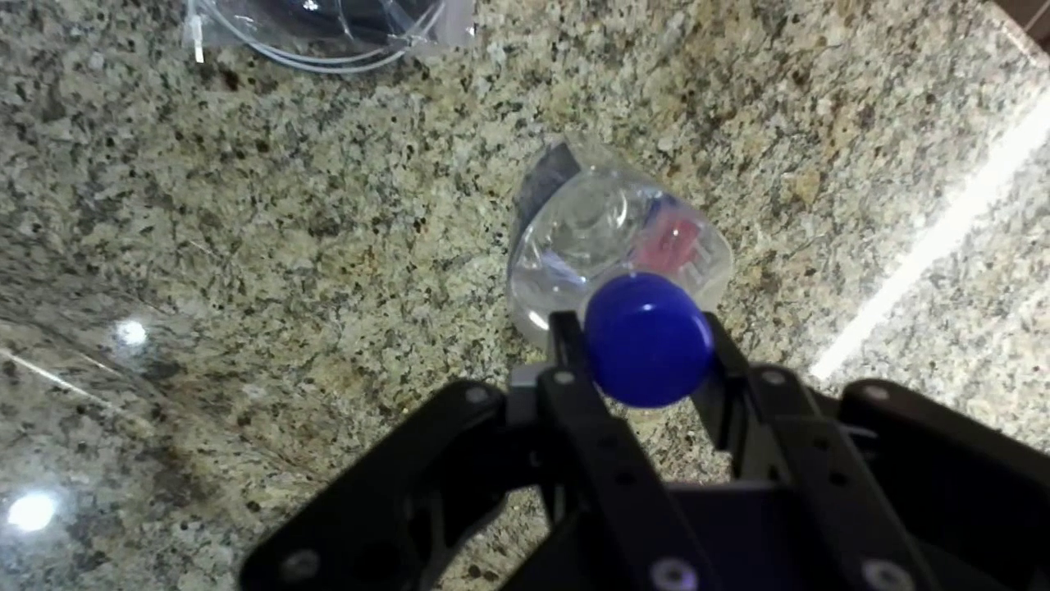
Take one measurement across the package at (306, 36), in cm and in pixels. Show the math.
Physical size ≈ 17.1 cm
Endpoints: (184, 36), (472, 36)
Size in pixels = 472 - 184 = 288 px
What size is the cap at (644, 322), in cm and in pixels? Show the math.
Physical size ≈ 3.4 cm
Endpoints: (634, 273), (663, 405)
Size in pixels = sqrt((663 - 634)^2 + (405 - 273)^2) = 135 px
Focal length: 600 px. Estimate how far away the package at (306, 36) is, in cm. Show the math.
Depth = focal length * physical size / size in pixels = 600 * 17.1 / 288 = 35.6 cm
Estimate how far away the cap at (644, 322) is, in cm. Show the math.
Depth = focal length * physical size / size in pixels = 600 * 3.4 / 135 = 15.1 cm
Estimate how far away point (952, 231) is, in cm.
42.4
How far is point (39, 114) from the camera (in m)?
0.36
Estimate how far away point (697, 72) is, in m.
0.38
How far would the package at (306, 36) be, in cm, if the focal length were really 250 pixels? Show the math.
Depth = focal length * physical size / size in pixels = 250 * 17.1 / 288 = 14.8 cm
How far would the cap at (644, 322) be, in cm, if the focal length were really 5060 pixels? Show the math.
Depth = focal length * physical size / size in pixels = 5060 * 3.4 / 135 = 127.4 cm
